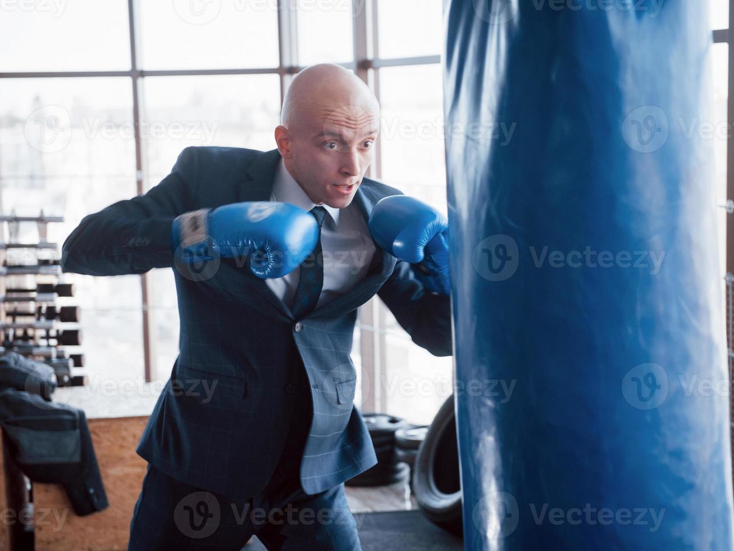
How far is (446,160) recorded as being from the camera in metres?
1.34

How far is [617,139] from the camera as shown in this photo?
115 cm

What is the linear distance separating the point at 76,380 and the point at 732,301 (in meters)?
3.31

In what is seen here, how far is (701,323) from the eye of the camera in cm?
122

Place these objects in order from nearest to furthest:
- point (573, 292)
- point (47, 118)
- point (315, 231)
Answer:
point (573, 292) → point (315, 231) → point (47, 118)

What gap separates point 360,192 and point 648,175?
3.50ft

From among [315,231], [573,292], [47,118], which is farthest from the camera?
[47,118]

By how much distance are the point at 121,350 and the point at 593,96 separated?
5.29 metres

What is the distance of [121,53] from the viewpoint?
571 centimetres

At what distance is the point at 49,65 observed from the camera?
18.8 feet

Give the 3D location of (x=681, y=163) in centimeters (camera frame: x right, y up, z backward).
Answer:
(47, 17, -120)

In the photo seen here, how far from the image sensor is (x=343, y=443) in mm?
2092

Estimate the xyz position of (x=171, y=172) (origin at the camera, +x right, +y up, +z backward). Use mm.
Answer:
(-498, 261, -2068)

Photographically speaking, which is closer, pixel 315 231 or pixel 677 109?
pixel 677 109

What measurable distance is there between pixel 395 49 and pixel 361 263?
11.8 ft

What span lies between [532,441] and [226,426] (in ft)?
3.16

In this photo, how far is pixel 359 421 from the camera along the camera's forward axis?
2.16 metres

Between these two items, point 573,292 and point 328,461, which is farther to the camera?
point 328,461

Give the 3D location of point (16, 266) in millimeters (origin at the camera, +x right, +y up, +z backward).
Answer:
(-1921, 51, -4461)

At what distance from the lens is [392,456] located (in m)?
4.80

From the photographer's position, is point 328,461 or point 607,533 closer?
point 607,533

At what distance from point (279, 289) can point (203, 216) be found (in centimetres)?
28

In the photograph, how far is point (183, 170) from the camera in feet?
6.68
